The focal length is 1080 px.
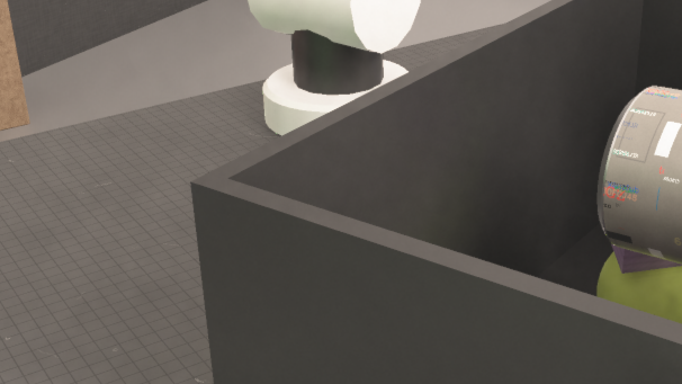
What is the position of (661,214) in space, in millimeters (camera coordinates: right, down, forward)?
(133, 9, 444)

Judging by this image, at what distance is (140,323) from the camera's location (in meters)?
0.636

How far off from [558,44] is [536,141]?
5.6cm

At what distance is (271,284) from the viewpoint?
1.313 feet

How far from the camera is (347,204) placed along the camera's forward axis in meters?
0.477

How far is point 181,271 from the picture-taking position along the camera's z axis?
0.689 m

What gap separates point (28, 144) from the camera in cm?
88.9

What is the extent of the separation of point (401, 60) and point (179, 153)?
0.279 metres

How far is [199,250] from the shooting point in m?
0.420

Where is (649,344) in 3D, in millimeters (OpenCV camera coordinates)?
(88, 43, 304)

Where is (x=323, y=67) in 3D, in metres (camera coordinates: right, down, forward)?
(-0.014, -0.099, 0.858)

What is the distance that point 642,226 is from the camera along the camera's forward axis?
453mm

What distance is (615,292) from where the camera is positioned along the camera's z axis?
55.4 cm

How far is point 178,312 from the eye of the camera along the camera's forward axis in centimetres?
64.5
